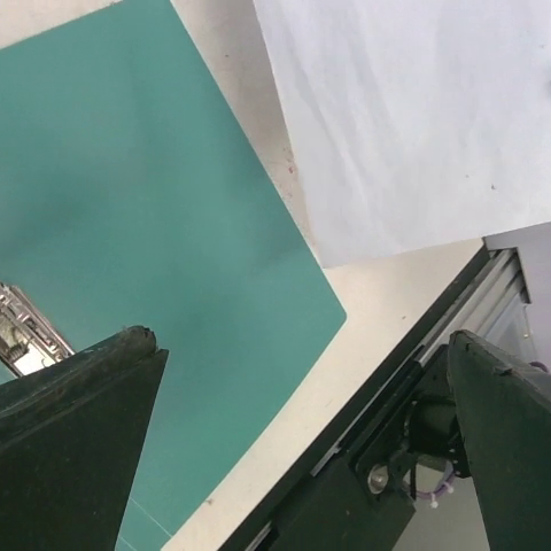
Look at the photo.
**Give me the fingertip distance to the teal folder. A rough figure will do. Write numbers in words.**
twenty-three centimetres

